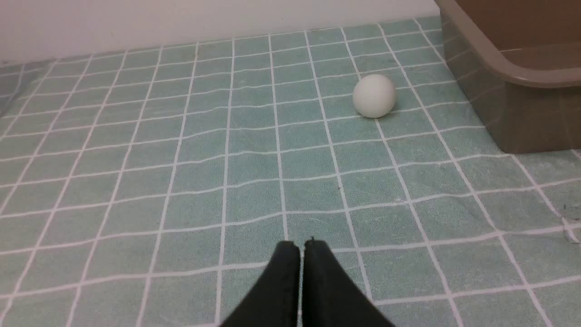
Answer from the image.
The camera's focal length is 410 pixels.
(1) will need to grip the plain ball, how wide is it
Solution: About 39mm.
